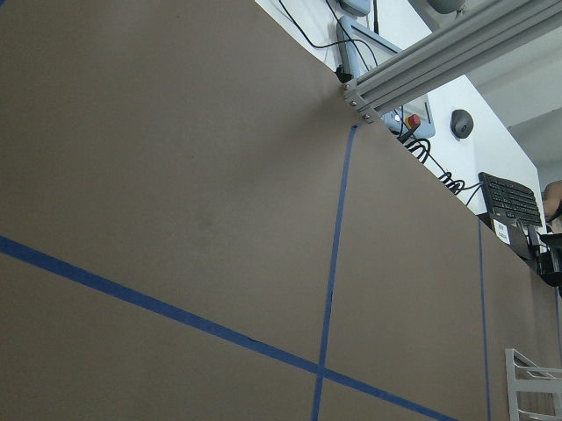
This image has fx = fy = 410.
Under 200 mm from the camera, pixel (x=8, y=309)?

no

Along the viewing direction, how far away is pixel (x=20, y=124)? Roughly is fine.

295 mm

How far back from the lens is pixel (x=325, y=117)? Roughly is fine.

555 mm

